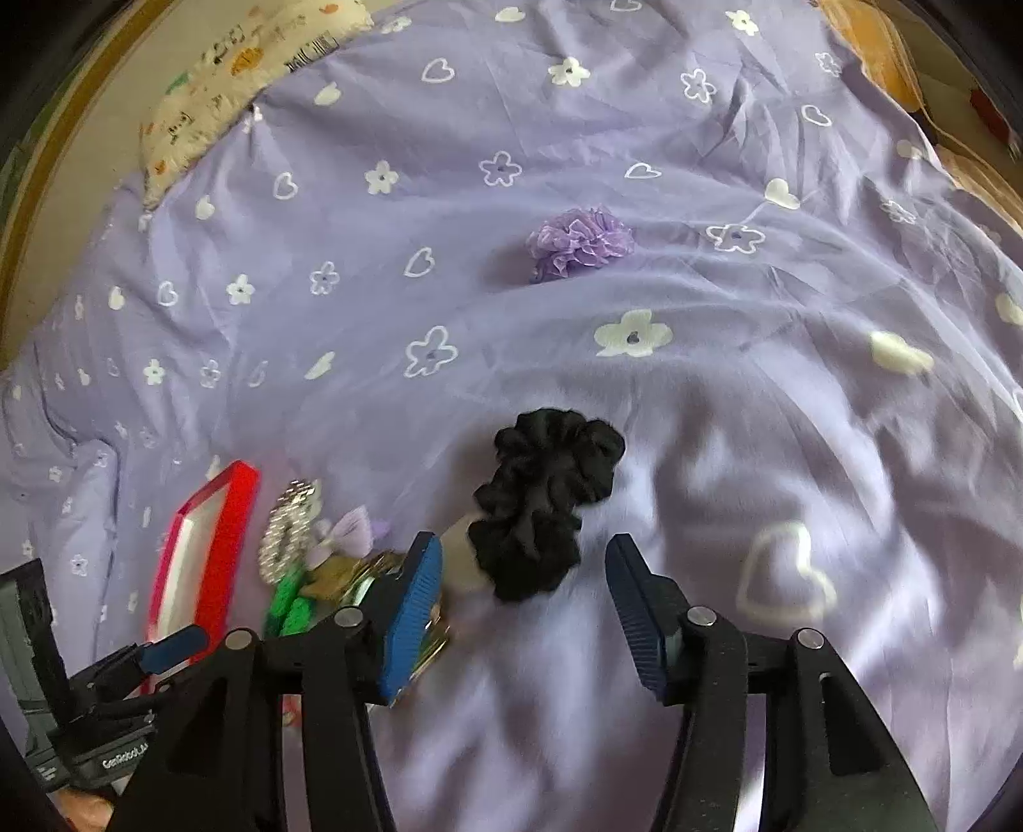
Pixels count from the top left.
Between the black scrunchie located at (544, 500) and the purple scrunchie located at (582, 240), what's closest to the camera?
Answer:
the black scrunchie
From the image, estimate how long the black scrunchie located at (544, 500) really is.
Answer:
0.085 m
